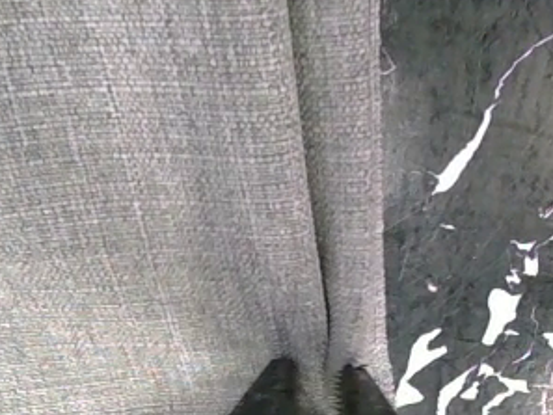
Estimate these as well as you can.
The napkin near [13, 153] has a depth from the camera of 12.6 cm.
The spot at pixel [220, 291] sits 14.1 cm from the camera.
The spot at pixel [151, 147] appears at a camera distance of 12.8 cm.
The spot at pixel [250, 358] lies at roughly 14.9 cm from the camera.
Comparing the spot at pixel [215, 172] with the spot at pixel [488, 384], the nearer to the camera is the spot at pixel [215, 172].
The napkin near [13, 153] lies at a distance from the spot at pixel [306, 205] of about 5.1 cm.
